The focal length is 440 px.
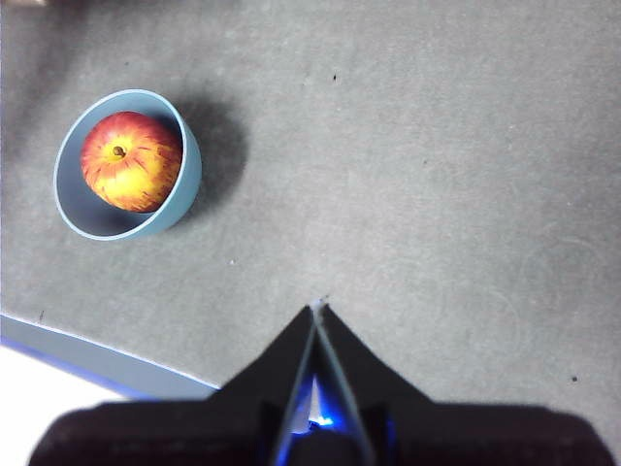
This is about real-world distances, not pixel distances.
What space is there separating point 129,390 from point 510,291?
0.30 metres

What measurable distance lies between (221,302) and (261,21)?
24.7 centimetres

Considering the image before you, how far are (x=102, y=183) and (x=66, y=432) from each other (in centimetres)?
30.3

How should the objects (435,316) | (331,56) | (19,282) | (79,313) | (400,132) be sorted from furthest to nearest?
(19,282)
(79,313)
(331,56)
(400,132)
(435,316)

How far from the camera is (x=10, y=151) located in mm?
453

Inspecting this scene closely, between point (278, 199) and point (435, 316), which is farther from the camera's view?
point (278, 199)

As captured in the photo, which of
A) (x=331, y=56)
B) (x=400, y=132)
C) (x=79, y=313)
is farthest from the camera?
(x=79, y=313)

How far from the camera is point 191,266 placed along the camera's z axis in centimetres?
36.0

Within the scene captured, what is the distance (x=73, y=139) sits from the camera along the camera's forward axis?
0.35m

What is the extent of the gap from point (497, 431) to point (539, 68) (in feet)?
1.04

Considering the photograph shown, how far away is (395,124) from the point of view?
33.0 centimetres

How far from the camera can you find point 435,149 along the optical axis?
317 mm

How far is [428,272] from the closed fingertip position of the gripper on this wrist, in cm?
18.4

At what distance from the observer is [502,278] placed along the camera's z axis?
0.29 metres

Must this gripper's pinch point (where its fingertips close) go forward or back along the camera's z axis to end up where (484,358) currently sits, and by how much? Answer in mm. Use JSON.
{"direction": "forward", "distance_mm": 146}

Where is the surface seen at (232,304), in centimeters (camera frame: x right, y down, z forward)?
(-6.7, 5.7, 34.1)

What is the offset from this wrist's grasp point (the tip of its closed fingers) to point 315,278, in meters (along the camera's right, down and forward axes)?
(-0.002, 0.009, 0.191)

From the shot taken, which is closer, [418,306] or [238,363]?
[418,306]

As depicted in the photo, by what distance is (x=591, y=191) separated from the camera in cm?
28.0

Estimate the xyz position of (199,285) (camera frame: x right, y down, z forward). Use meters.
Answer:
(-0.096, 0.044, 0.354)

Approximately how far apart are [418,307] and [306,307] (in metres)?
0.19

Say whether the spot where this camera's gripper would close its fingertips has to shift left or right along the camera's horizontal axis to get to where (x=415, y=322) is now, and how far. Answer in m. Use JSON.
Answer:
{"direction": "right", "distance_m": 0.066}

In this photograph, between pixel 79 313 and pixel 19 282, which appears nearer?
pixel 79 313

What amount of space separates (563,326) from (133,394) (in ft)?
1.05

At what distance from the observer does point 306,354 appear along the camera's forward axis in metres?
0.10

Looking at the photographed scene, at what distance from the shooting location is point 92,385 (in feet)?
1.21

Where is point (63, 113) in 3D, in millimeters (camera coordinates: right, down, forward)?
(-255, -119, 441)
